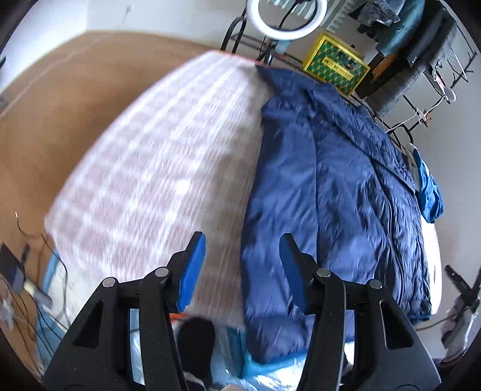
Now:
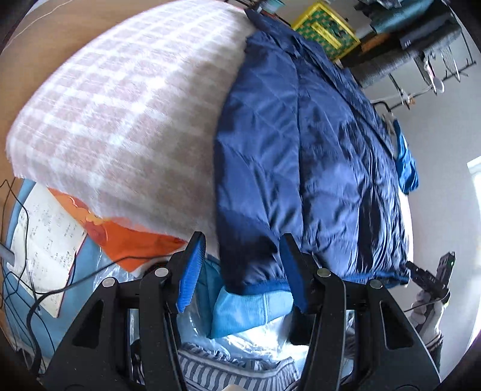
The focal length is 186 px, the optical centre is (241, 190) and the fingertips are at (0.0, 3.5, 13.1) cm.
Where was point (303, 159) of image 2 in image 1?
[320, 246]
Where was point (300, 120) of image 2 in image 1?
[319, 201]
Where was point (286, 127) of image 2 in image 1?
[305, 215]
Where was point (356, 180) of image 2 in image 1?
[372, 248]
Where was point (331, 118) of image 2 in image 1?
[349, 184]
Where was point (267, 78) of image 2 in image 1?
[285, 168]
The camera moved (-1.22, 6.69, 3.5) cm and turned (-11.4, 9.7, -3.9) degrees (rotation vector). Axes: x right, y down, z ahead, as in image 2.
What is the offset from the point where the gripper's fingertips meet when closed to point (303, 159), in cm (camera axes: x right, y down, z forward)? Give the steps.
Match in image 1: (320, 246)
Lens distortion: too large to triangulate
Depth by eye ~ 20.5 cm
Right of the camera ~ 7.2 cm
Down from the camera ~ -3.5 cm
From the fingertips = (right, down, depth) - fingertips = (7.2, -3.5, 20.5) - (0.0, 3.5, 13.1) = (7.2, -7.0, 7.4) cm
Between the fingers? no
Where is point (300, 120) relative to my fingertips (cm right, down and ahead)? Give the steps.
Match in image 1: (319, 201)
Lens distortion: too large to triangulate
Depth by eye ~ 23.4 cm
Right of the camera ~ 8.2 cm
Down from the camera ~ -9.6 cm
From the fingertips = (right, down, depth) - fingertips = (8.2, -9.6, 23.4) - (0.0, 3.5, 13.1) = (8.2, -13.1, 10.3) cm
Between the fingers? no
